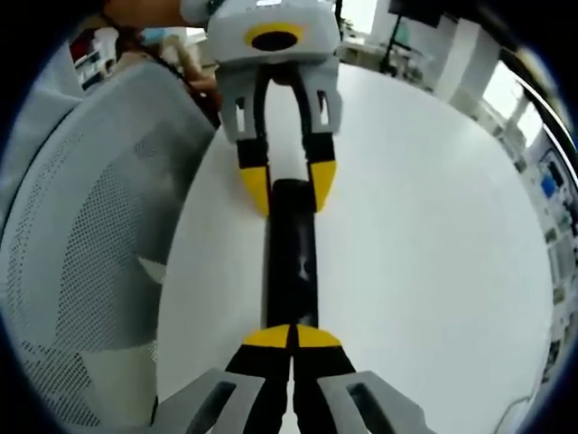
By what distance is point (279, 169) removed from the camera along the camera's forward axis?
20.1 cm

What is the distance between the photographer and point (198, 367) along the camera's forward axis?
11.6cm

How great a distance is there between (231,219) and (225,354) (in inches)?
4.78

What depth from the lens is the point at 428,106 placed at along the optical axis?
1.168 feet

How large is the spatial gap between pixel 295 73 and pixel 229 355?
0.22m

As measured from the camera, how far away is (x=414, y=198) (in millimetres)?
197

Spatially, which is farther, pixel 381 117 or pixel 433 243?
pixel 381 117

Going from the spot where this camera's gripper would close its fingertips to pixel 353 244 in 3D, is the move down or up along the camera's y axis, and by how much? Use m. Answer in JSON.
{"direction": "up", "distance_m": 0.044}

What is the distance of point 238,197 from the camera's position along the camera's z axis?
184 millimetres

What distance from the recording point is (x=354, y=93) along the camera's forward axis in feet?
1.02

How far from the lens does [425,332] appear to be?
5.26 inches

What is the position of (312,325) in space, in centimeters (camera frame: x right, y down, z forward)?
(1.6, 6.8, 12.8)

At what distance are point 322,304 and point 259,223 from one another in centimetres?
9.0

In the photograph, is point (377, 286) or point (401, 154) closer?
point (377, 286)

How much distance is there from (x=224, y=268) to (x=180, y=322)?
0.07 meters

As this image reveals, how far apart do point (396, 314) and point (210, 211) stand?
20.2cm

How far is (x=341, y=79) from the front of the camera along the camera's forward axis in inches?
13.73

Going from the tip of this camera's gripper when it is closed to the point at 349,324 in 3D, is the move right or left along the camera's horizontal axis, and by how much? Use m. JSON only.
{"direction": "right", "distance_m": 0.037}

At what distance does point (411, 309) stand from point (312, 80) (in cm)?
21.3

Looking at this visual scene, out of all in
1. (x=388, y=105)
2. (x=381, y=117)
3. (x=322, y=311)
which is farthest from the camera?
(x=388, y=105)

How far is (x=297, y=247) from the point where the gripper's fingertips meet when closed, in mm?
49

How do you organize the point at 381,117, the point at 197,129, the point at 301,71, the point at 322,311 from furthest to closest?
the point at 381,117, the point at 197,129, the point at 322,311, the point at 301,71

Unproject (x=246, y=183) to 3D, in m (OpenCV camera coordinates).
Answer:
(-0.037, -0.039, 0.151)

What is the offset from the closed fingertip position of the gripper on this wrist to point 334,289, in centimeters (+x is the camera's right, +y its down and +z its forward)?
(2.5, -0.7, 2.4)

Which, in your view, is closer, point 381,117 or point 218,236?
point 218,236

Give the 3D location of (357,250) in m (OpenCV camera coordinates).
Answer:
(0.061, 0.017, 0.166)

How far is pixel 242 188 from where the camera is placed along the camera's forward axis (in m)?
0.19
